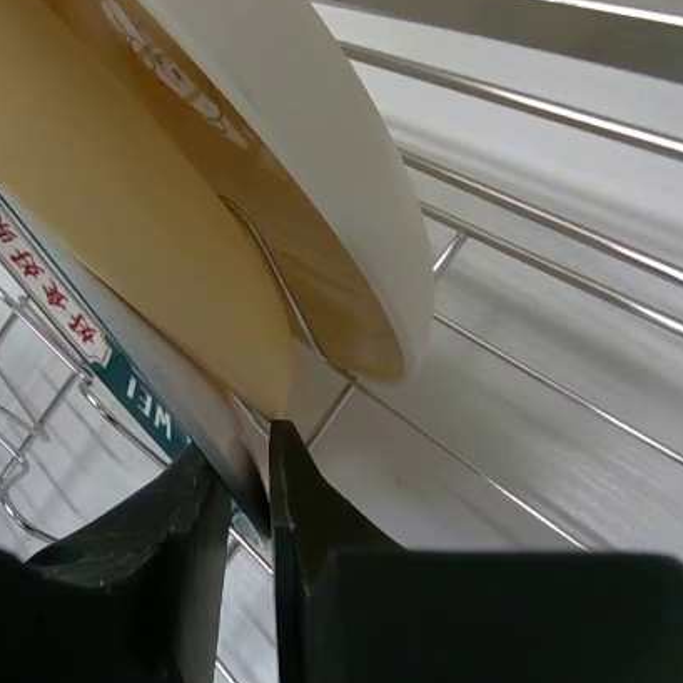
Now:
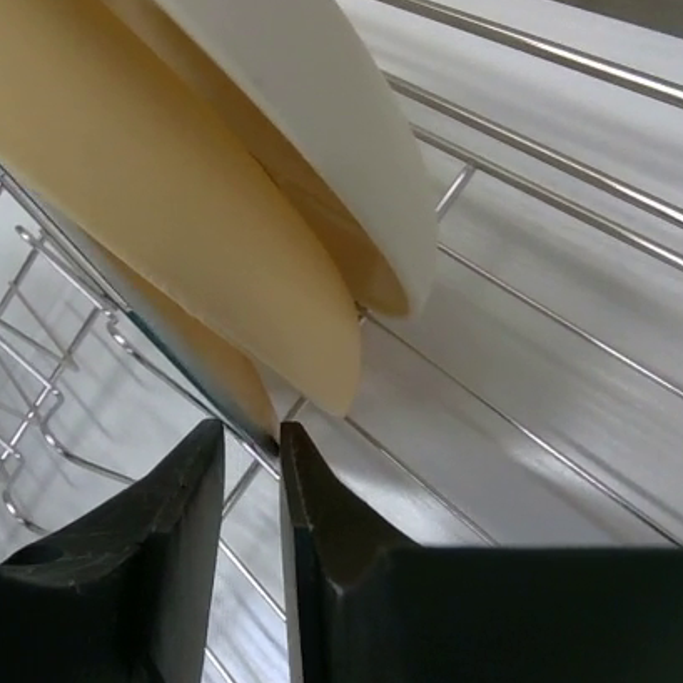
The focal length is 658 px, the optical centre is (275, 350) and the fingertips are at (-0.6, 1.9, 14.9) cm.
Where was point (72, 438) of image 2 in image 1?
[40, 516]
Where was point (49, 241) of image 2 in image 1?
[30, 306]
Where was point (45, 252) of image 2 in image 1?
[25, 317]
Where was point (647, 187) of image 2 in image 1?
[650, 250]
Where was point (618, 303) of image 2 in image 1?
[619, 376]
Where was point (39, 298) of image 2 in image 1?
[14, 367]
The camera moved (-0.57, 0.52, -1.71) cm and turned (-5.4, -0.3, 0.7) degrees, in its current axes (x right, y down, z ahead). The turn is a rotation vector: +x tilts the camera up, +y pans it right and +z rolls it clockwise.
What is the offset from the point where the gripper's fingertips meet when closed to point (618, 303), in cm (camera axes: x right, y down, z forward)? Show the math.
Match in image 1: (619, 376)
Lens distortion: small
Without the rotation = (619, 376) rotated by (5.4, 0.3, -0.7) degrees = (624, 310)
Parallax in y = 310 - 303 = 7 px, too small to triangulate
Estimated depth ≈ 19.2 cm
Right of the camera = (x - centre x) · depth / focal length = (618 - 275) · 19.2 / 658 = 10.0 cm
Down from the camera = (y - centre y) · depth / focal length = (303 - 350) · 19.2 / 658 = -1.4 cm
Offset = (right, down, depth) - fingertips = (10.0, -1.4, 19.2) - (-0.6, 1.9, 14.9) = (10.6, -3.3, 4.3) cm
Would closing now pinch that exact spot? no
